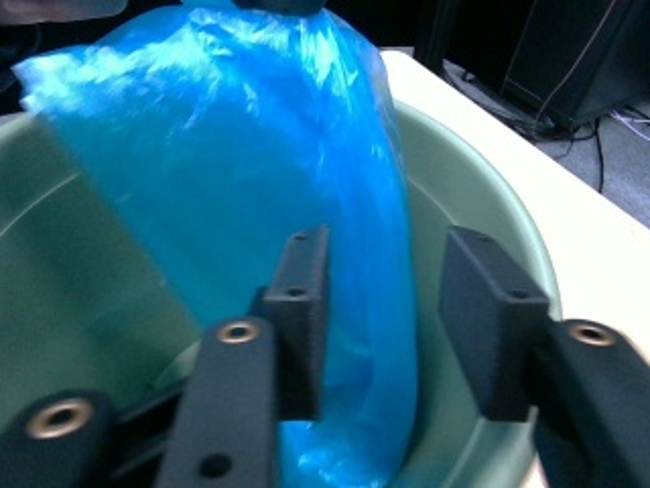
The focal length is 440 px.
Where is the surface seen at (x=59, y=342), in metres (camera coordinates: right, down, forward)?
(-0.122, 0.045, 0.207)

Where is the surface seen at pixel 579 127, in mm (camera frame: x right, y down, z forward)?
(997, -457, 1678)

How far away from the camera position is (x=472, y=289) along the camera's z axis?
8.4cm

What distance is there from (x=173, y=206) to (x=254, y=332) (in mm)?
92

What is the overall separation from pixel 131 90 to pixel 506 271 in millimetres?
118

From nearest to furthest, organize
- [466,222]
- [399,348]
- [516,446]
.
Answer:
[516,446]
[399,348]
[466,222]

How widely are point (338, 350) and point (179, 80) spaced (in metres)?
0.103

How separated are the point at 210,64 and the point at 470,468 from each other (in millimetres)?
131

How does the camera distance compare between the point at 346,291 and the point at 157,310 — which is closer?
the point at 346,291

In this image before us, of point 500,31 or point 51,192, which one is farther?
point 500,31

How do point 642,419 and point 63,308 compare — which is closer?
point 642,419

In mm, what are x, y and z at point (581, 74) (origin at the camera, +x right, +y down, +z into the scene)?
(814, -538, 1357)

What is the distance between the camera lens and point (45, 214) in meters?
0.193

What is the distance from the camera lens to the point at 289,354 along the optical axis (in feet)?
0.241

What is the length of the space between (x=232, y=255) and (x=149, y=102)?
5.5cm

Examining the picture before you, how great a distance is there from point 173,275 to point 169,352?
0.130m

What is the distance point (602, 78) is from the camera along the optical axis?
1.381 meters

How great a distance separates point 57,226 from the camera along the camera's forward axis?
198 millimetres

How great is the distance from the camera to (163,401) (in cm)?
6.6

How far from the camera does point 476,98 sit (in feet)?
5.377

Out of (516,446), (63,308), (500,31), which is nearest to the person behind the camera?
(516,446)

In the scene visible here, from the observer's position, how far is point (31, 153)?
182 mm

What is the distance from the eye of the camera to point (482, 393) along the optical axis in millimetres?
80
